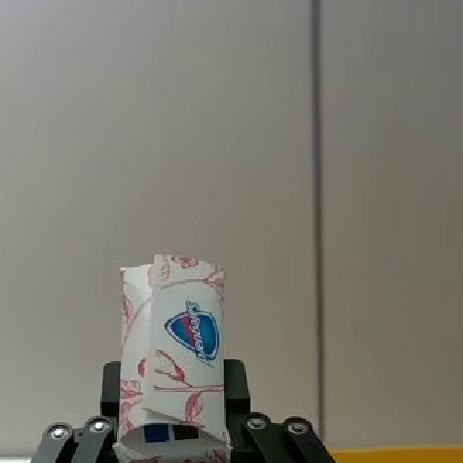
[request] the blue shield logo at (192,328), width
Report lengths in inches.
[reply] 0.6 inches
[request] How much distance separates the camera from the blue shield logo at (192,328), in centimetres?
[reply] 15.3 centimetres
